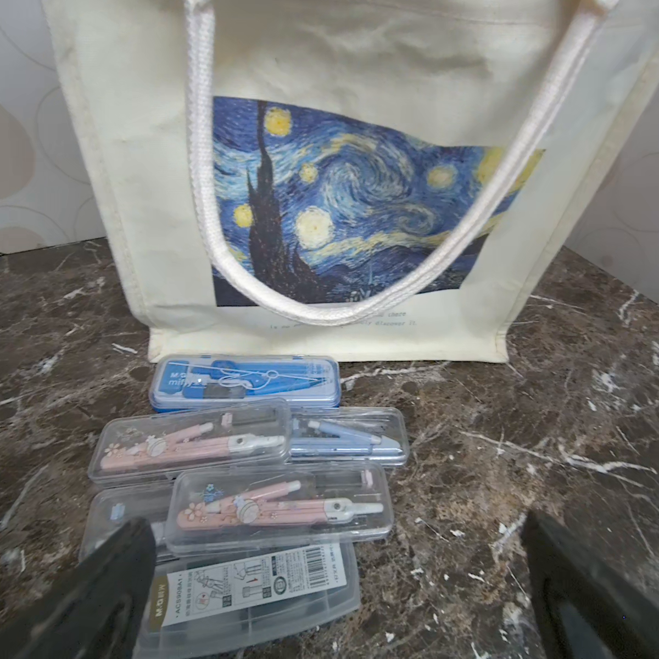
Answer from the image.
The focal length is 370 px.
The left-right offset of the bag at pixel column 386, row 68 with respect to the end effector is 2.6 centimeters right.
In the wrist camera frame, the gripper points at the bag by going up.
Along the gripper's pointing direction, the bag lies ahead of the fingertips by 17.4 centimeters.
